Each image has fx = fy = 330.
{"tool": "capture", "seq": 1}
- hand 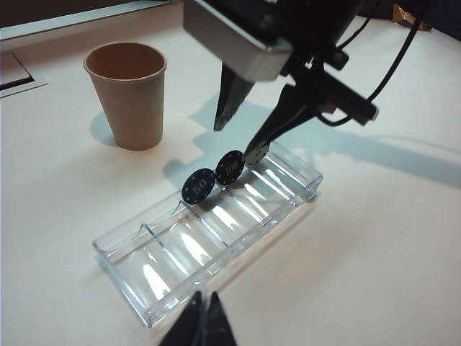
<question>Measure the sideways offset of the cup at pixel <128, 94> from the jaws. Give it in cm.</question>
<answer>left: 9.0 cm</answer>
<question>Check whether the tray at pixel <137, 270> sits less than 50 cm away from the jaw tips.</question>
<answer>yes</answer>
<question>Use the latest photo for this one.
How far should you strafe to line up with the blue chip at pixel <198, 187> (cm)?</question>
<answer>left: 2.8 cm</answer>
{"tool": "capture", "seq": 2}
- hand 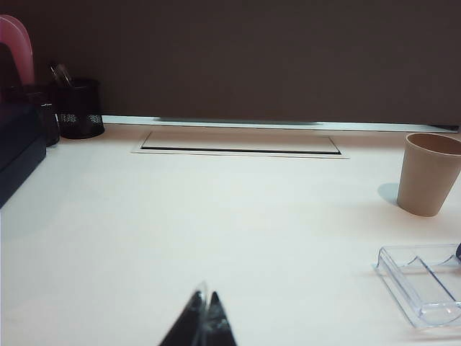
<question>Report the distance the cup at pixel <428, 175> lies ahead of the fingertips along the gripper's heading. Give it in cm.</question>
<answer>28.1 cm</answer>
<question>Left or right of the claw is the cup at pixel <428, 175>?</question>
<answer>right</answer>
